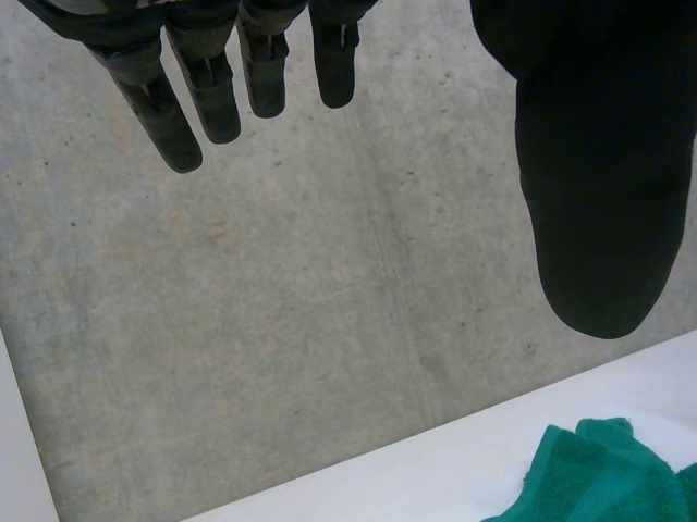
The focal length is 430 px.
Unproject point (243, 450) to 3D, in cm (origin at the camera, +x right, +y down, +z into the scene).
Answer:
(-16.4, 28.9, 66.0)

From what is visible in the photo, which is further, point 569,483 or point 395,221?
point 395,221

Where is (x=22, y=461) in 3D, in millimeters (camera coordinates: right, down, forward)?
(-449, 271, 582)

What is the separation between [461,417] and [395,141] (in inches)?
18.95

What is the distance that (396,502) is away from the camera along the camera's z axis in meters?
0.571

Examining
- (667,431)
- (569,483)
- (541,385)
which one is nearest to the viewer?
(569,483)

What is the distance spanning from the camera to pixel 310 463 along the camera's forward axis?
68.0cm

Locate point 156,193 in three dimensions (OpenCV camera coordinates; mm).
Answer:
(-289, -107, 637)

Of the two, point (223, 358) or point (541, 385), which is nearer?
point (223, 358)

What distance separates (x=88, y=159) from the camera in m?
0.619

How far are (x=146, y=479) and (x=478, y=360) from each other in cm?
55.9

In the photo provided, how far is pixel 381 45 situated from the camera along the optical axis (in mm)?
707

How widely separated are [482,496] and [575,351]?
0.364 metres

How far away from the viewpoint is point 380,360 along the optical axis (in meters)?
0.704

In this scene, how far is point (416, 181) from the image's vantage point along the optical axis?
0.719 m

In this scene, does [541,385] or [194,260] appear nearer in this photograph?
[194,260]

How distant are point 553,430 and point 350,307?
1.114 feet

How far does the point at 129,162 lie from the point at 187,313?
24.1cm

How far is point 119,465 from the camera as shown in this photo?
2.050 feet

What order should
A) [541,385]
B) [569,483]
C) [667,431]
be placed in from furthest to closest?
[541,385] > [667,431] > [569,483]

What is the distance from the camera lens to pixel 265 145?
66.9 cm

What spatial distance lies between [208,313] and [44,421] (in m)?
0.272

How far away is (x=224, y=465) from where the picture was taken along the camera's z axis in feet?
2.145
